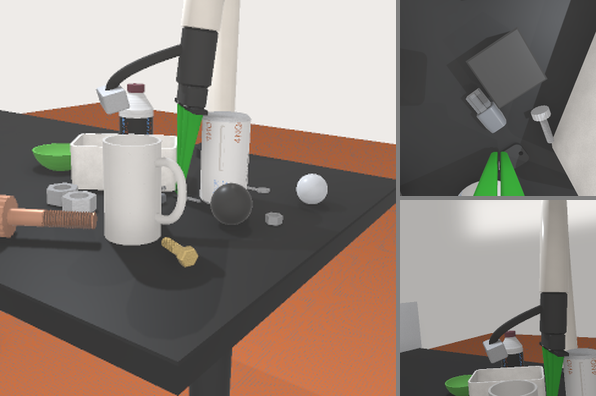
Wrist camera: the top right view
Operator: Which way, and how far, should the hand shift sideways to be centered on the key? Answer in cm.
Robot: 1.4 cm to the right
Operator: how much further forward from the fingertips to the key
Answer in cm.
Robot: ~0.7 cm
Operator: From the hand camera, give the key's vertical offset from the gripper centerline. Answer in cm.
Robot: 0.7 cm down
